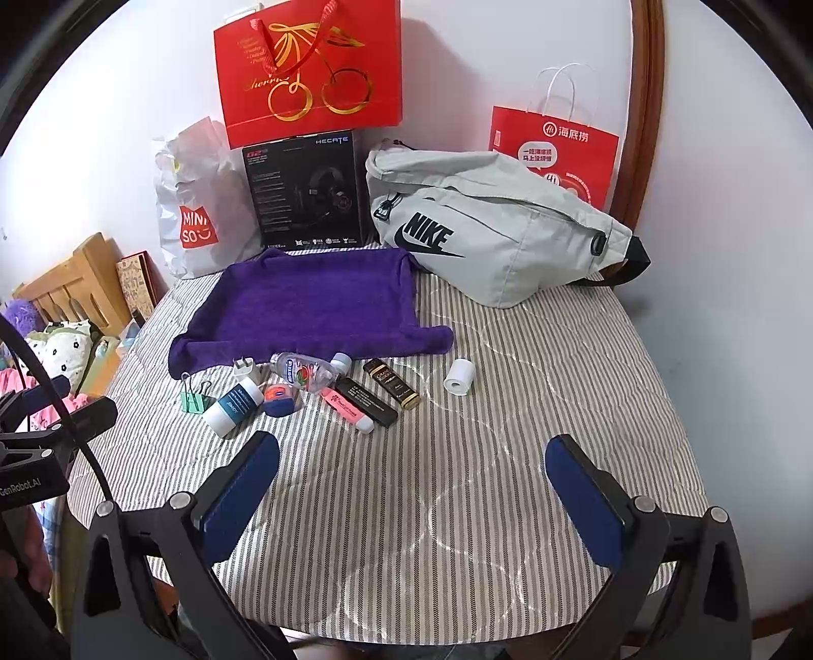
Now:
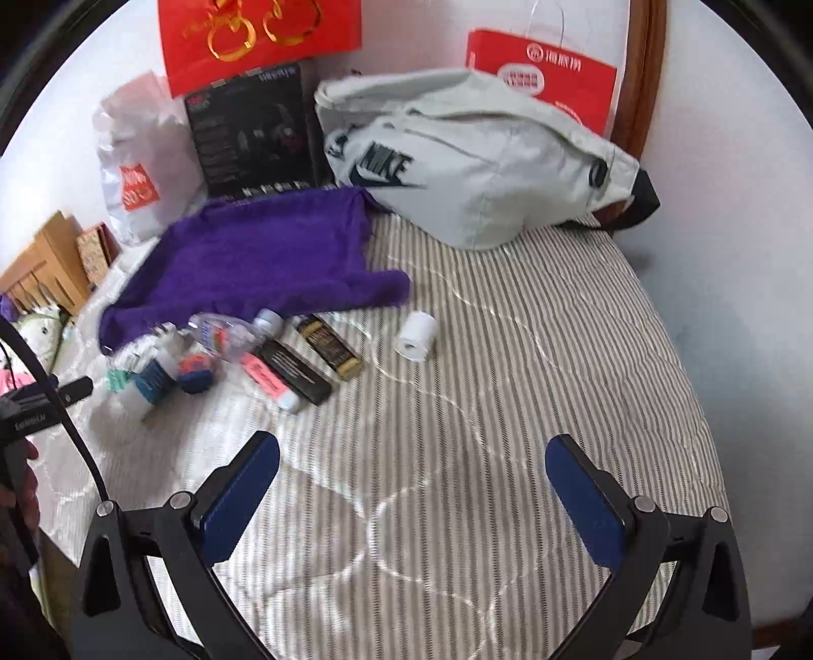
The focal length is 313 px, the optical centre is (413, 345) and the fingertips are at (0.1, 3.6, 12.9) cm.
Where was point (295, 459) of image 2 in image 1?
[372, 467]
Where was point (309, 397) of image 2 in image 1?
[380, 421]
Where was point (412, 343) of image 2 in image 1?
[458, 382]
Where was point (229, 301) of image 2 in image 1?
[305, 343]
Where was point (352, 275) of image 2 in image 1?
[409, 329]
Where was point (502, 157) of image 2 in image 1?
[524, 237]
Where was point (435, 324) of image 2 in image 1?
[473, 368]
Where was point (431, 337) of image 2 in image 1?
[470, 377]
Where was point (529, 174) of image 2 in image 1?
[544, 250]
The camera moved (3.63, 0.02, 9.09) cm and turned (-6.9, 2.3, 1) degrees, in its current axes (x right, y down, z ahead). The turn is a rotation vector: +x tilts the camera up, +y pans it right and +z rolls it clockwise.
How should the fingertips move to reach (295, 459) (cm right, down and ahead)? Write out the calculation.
In image 1: (372, 467)
Lens distortion: too large to triangulate
Depth by eye ≈ 21.0 cm
Right of the camera ≈ -8.7 cm
Down from the camera ≈ 8.5 cm
From the fingertips = (right, down, depth) - fingertips = (-8.7, 8.5, 21.0) - (0.1, 3.6, 12.9) = (-8.8, 4.9, 8.1) cm
Between the fingers? no
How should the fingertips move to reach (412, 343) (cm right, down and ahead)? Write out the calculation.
In image 1: (458, 382)
Lens distortion: small
Corrected for the turn = (458, 382) rotated by (6.9, -2.3, -1) degrees = (445, 343)
Disparity in x = 445 - 412 = 33 px
Pixels from centre = 445 - 413 = 32 px
Depth = (focal length * move right - pixels from centre * move ahead) / disparity = (313 * 3.63 - 32 * 9.09) / 33 = (1136.19 - 290.88) / 33 = 845.31 / 33 = 25.6 cm
Right of the camera = (x - centre x) * depth / focal length = (412 - 413) * 25.6 / 313 = -0.1 cm
Down from the camera = (y - centre y) * depth / focal length = (343 - 345) * 25.6 / 313 = -0.2 cm
From the fingertips = (right, down, depth) - fingertips = (-0.1, -0.2, 25.6) - (0.1, 3.6, 12.9) = (-0.2, -3.8, 12.7) cm
Between the fingers? no
